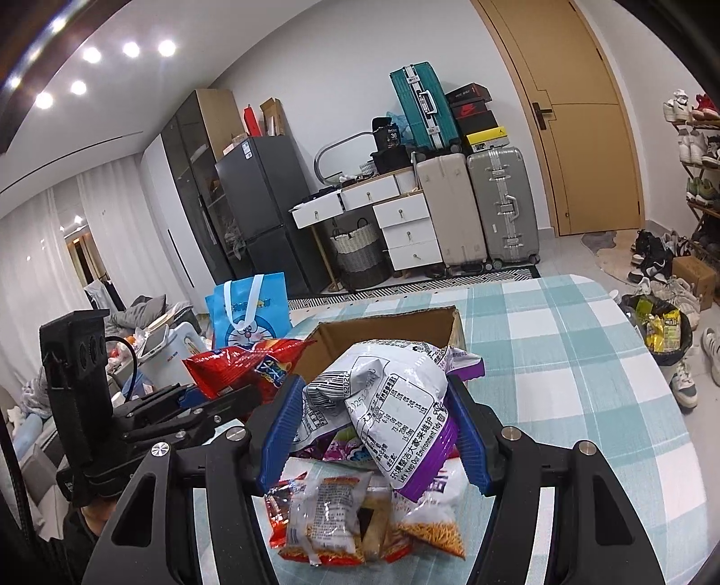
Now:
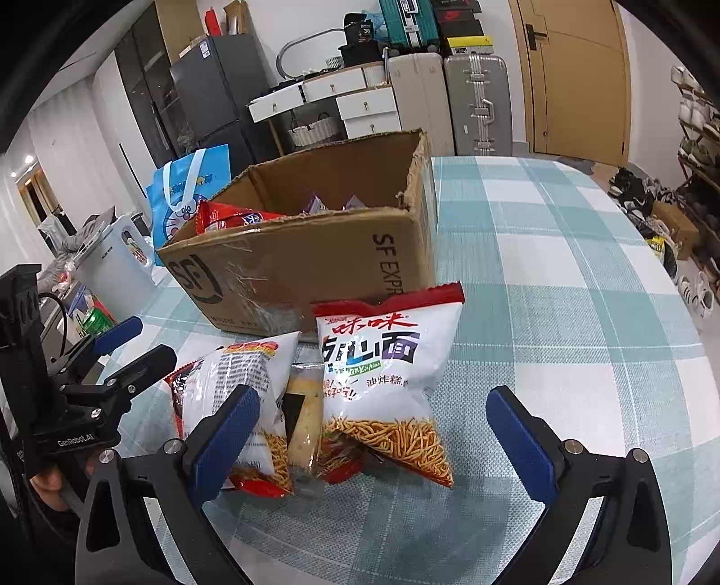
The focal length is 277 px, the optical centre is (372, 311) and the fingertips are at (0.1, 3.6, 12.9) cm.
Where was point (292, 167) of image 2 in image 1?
[354, 327]
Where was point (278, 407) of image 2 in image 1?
[357, 516]
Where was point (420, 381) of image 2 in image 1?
[448, 502]
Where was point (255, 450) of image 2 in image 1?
[344, 539]
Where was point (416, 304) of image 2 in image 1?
[448, 457]
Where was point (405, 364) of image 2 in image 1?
[439, 493]
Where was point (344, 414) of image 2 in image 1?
[404, 520]
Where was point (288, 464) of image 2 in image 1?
[362, 549]
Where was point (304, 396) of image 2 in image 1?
[374, 509]
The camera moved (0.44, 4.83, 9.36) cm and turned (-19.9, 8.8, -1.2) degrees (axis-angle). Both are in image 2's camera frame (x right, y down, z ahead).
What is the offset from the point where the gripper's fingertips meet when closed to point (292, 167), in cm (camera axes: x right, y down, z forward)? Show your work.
Match in image 1: (354, 327)
Lens distortion: too large to triangulate
Estimated depth ≈ 25.7 cm
Right of the camera ≈ -8.5 cm
Down from the camera ≈ -15.3 cm
Offset = (right, down, depth) - fingertips = (-8.5, -15.3, 25.7) - (0.1, 3.6, 12.9) = (-8.6, -18.9, 12.8) cm
Between the fingers? no
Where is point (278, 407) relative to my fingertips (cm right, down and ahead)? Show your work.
Match in image 1: (357, 516)
Lens distortion: too large to triangulate
Estimated depth ≈ 14.6 cm
Right of the camera ≈ -5.4 cm
Down from the camera ≈ 5.6 cm
Offset = (right, down, depth) - fingertips = (-5.4, 5.6, 14.6) - (0.1, 3.6, 12.9) = (-5.5, 2.0, 1.7) cm
Between the fingers? no
